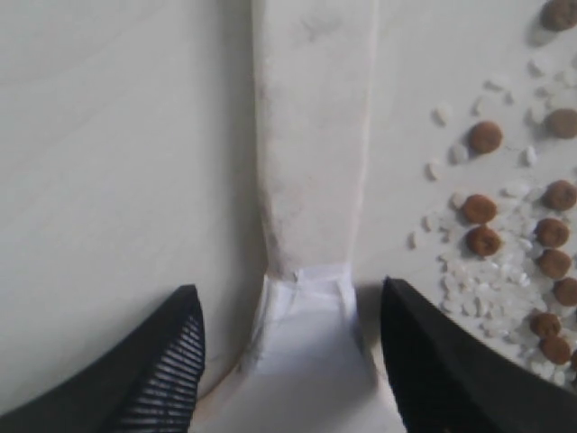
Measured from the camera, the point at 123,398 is 68 mm away.
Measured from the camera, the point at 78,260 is 121 mm away.
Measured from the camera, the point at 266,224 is 106 mm away.
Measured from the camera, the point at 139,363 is 80 mm away.
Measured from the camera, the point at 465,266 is 121 mm away.
